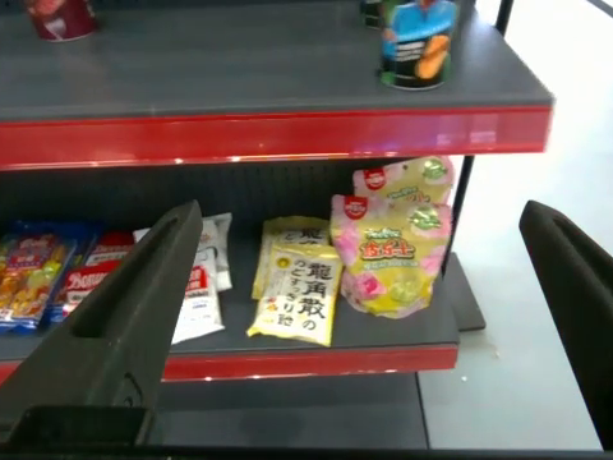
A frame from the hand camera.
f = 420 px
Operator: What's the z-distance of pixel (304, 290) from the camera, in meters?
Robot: 0.716 m
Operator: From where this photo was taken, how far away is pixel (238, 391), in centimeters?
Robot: 104.5 cm
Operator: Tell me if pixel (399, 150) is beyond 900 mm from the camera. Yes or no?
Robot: no
